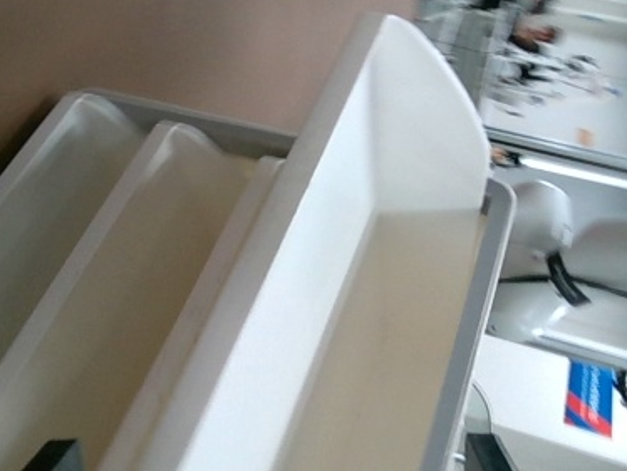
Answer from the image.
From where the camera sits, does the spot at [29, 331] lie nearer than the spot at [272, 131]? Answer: yes
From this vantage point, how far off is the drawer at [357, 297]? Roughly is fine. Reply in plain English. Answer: It's roughly 344 mm from the lens.
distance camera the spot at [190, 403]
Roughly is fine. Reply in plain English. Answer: I'd say 216 mm.
